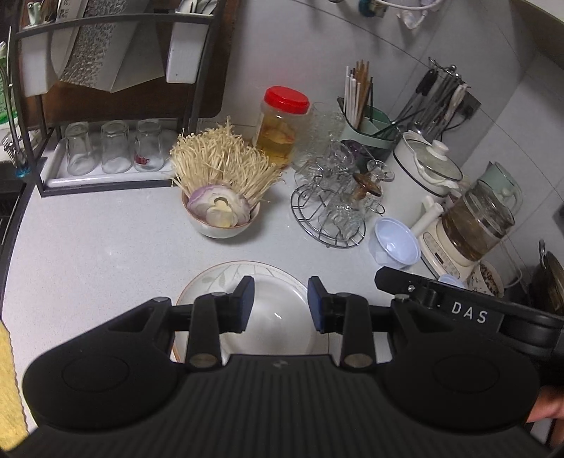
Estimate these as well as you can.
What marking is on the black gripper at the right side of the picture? White lettering
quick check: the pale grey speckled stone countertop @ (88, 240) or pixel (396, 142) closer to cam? The pale grey speckled stone countertop @ (88, 240), it seems.
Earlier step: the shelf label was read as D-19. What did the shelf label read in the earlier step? The shelf label read D-19.
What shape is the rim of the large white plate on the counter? Round
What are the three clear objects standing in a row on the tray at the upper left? Drinking glasses
